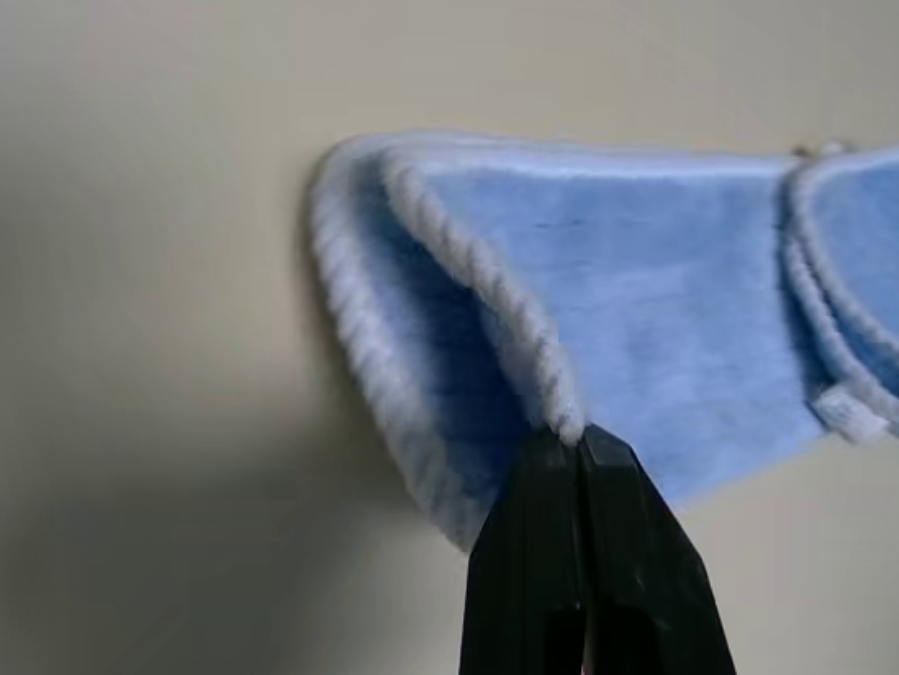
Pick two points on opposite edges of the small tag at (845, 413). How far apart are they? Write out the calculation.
Real size ≈ 2.5 cm
Endpoints: (822, 395), (876, 438)
Size in pixels = sqrt((876 - 822)^2 + (438 - 395)^2) = 69 px
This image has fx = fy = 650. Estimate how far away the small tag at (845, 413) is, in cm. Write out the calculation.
Distance = focal length * real size / size in pixels = 650 * 2.5 / 69 = 23.6 cm
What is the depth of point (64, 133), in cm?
13.6
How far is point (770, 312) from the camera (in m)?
0.233
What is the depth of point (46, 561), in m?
0.126
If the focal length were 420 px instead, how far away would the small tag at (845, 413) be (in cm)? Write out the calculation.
Distance = focal length * real size / size in pixels = 420 * 2.5 / 69 = 15.2 cm
